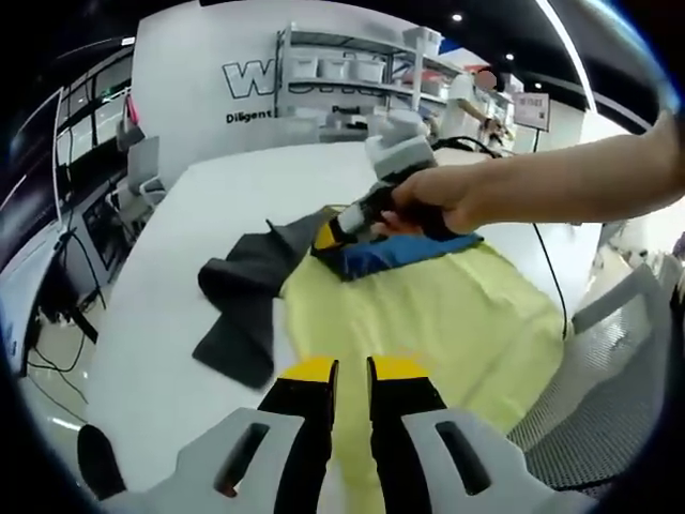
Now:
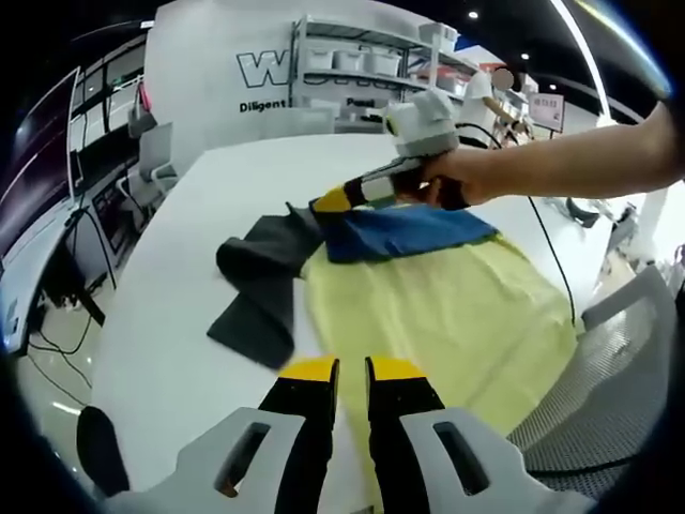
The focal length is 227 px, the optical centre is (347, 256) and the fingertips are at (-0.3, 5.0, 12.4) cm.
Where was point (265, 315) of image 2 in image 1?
[246, 336]
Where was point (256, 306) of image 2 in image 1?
[237, 327]
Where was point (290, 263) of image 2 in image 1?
[270, 283]
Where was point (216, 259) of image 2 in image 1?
[198, 281]
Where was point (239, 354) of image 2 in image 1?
[222, 375]
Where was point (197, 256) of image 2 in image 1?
[182, 276]
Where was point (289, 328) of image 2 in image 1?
[268, 348]
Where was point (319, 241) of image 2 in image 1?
[298, 259]
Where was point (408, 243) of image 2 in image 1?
[387, 256]
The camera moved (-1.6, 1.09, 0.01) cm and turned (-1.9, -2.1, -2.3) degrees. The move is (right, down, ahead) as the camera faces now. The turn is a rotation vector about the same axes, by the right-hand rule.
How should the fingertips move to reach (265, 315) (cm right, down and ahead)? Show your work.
Same point in image 1: (246, 336)
Lens distortion: too large to triangulate
Estimated depth ≈ 20.6 cm
Right of the camera ≈ -8.0 cm
Down from the camera ≈ 5.7 cm
Offset = (right, down, depth) - fingertips = (-8.0, 5.7, 20.6) - (-0.3, 5.0, 12.4) = (-7.7, 0.7, 8.2) cm
Is that point where the fingertips would close? no
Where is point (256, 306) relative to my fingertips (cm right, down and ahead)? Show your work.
Same point in image 1: (237, 327)
Lens distortion: too large to triangulate
Estimated depth ≈ 21.2 cm
Right of the camera ≈ -9.2 cm
Down from the camera ≈ 5.0 cm
Offset = (right, down, depth) - fingertips = (-9.2, 5.0, 21.2) - (-0.3, 5.0, 12.4) = (-8.9, 0.0, 8.8) cm
Is that point where the fingertips would close? no
